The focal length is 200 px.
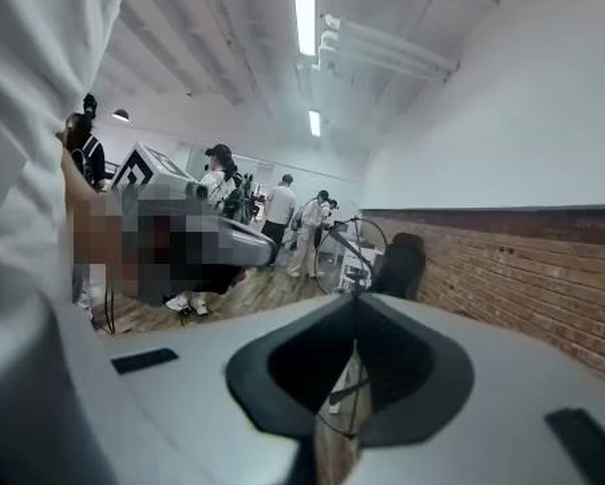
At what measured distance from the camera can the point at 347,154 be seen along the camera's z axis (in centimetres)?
467.3

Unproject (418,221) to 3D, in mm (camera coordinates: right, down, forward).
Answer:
(1233, -187, 1926)

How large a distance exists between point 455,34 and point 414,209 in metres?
1.877

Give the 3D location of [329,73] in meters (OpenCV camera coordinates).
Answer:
(0.224, -1.989, 1.862)

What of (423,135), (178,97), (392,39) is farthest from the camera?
(178,97)

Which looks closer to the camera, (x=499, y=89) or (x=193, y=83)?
(x=499, y=89)

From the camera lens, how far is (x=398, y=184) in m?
2.340

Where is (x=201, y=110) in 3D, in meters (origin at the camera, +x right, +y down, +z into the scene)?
(-3.038, -3.452, 4.842)

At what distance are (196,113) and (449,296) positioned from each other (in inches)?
266.60

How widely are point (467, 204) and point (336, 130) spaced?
4.109 m

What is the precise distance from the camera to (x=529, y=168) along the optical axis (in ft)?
1.662

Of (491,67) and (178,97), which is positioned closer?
(491,67)

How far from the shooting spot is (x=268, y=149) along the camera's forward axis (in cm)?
497.4

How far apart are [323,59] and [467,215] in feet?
7.125

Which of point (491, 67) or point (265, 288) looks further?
point (265, 288)

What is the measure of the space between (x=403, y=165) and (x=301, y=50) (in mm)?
1892

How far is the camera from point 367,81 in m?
2.228

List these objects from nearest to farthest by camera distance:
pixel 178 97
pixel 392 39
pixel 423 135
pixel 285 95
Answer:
1. pixel 392 39
2. pixel 423 135
3. pixel 285 95
4. pixel 178 97

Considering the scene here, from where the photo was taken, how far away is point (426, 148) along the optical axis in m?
1.638

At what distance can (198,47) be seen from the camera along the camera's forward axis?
2701 millimetres

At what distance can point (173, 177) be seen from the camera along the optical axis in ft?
0.728

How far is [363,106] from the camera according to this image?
114.77 inches

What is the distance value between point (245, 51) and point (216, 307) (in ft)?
12.354
